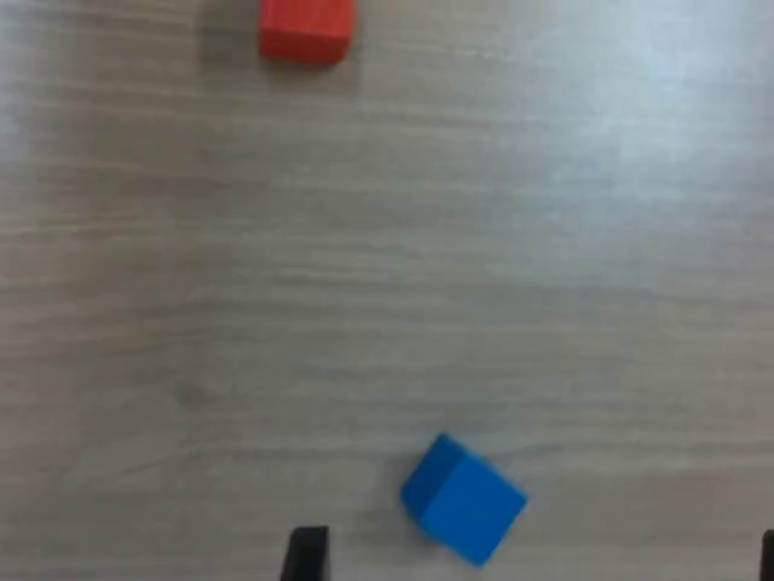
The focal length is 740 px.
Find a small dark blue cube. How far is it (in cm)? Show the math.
Location: (461, 501)
Edges: (416, 469), (506, 532)
Size in pixels = sqrt((506 - 416)^2 + (532 - 469)^2) = 110 px
Physical size: about 3.4 cm
Depth = focal length * physical size / size in pixels = 740 * 3.4 / 110 = 22.9 cm
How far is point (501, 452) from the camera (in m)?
0.248
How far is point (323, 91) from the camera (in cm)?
23.1
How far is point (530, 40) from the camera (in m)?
0.244
